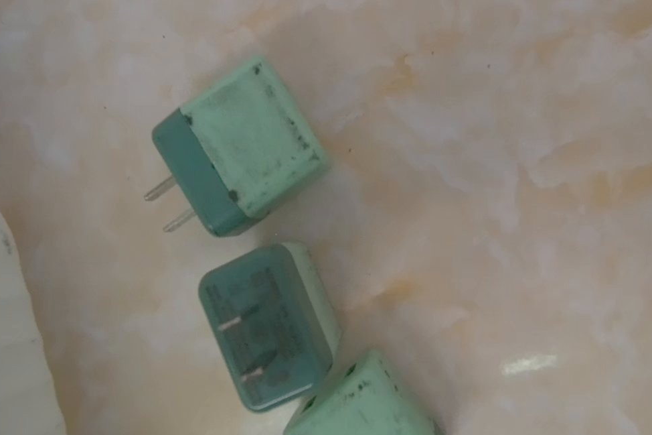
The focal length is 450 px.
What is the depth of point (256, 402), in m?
0.13
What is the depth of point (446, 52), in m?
0.17
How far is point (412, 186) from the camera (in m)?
0.17
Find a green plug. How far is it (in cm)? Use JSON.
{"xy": [271, 316], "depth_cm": 12.9}
